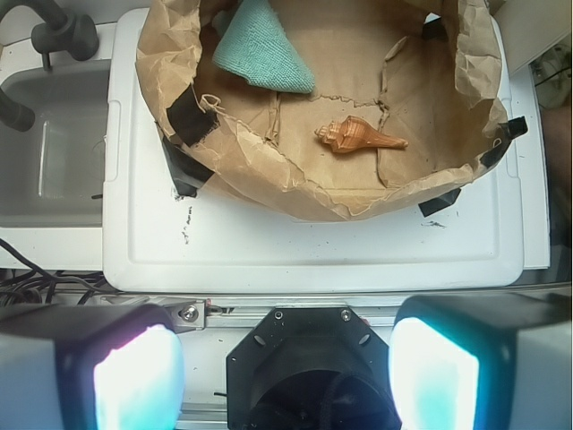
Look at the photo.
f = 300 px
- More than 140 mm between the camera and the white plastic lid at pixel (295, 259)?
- Yes
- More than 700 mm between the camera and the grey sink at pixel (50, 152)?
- No
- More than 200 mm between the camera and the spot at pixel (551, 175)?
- Yes
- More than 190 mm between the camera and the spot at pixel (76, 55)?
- Yes
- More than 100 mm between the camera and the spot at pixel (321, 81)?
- Yes
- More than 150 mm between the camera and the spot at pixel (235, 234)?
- Yes
